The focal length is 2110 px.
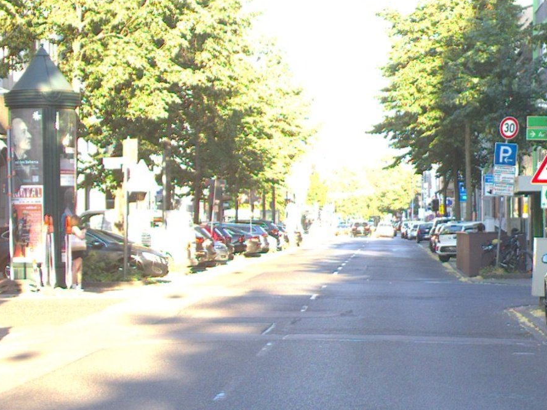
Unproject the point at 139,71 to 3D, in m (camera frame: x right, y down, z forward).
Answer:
(-3.07, -3.04, 48.75)

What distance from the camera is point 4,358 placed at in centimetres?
2480

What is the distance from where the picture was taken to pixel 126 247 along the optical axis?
52.6m

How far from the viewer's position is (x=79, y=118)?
4752cm

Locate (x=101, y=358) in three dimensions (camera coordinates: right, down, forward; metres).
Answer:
(-1.97, 1.74, 24.30)

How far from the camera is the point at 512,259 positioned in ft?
187

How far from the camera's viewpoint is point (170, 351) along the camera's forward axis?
83.3 feet

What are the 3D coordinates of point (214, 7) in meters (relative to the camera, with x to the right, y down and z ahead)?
(-1.36, -4.54, 49.08)

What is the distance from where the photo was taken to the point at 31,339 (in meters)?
28.7

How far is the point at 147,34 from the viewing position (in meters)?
50.9

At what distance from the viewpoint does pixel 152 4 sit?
4974 cm

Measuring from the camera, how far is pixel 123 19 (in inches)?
2020
